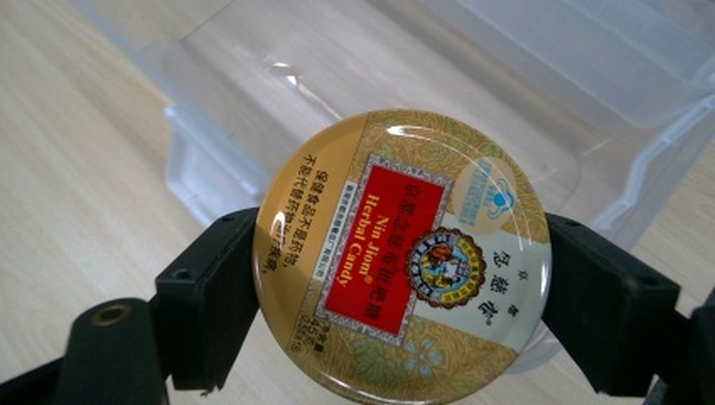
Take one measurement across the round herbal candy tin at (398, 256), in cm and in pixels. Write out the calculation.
Actual size ≈ 5.8 cm
Opposite edges: (255, 256), (548, 256)
Size in the image = 548 − 255 = 293 px
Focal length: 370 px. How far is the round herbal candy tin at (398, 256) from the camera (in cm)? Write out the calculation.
Distance from the camera = focal length × actual size / size in the image = 370 × 5.8 / 293 = 7.3 cm
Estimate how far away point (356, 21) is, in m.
0.304
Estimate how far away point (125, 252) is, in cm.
24.8
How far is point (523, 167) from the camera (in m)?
0.268
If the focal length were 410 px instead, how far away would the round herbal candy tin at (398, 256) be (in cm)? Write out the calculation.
Distance from the camera = focal length × actual size / size in the image = 410 × 5.8 / 293 = 8.1 cm
